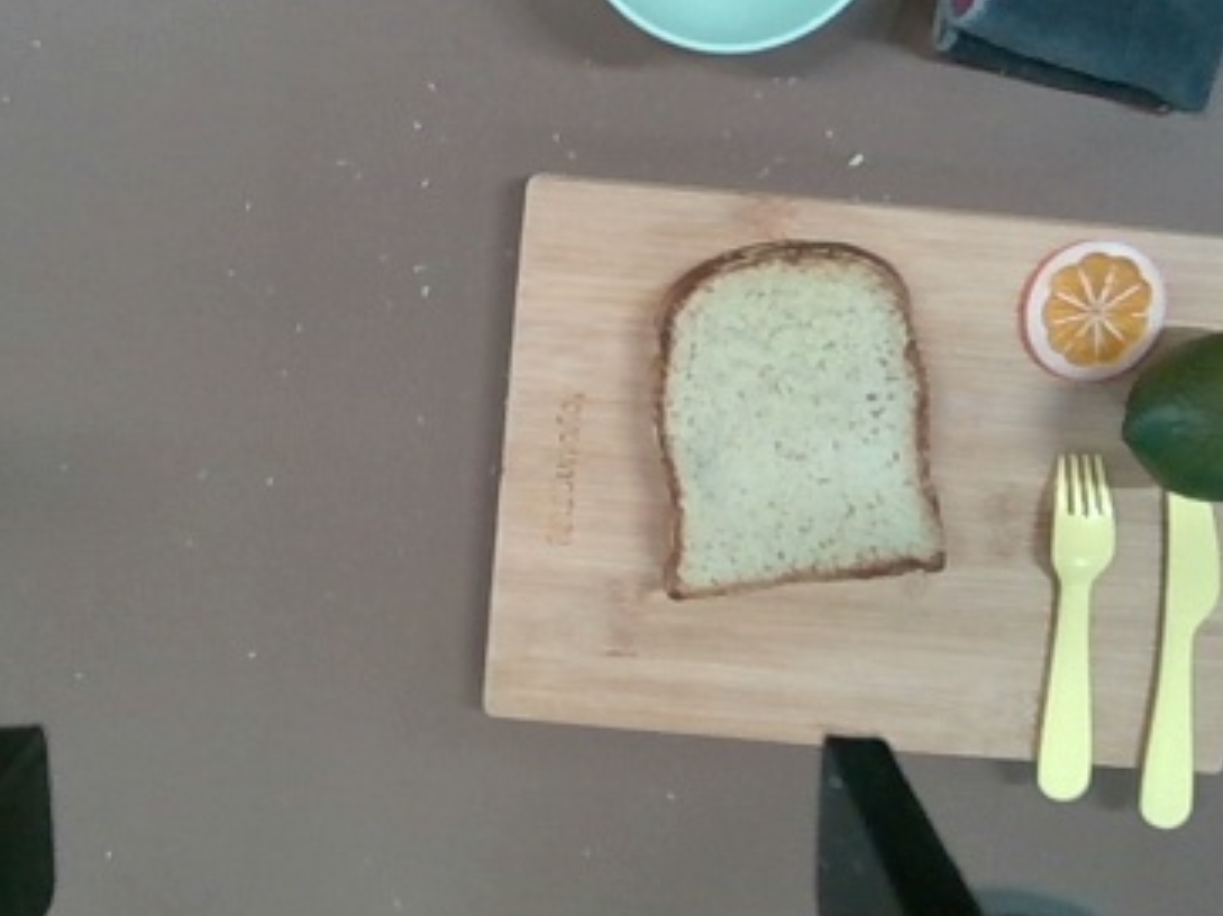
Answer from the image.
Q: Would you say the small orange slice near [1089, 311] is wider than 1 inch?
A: Yes
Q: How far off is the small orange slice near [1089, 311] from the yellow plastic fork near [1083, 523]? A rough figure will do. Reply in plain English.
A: Somewhere around 3 inches.
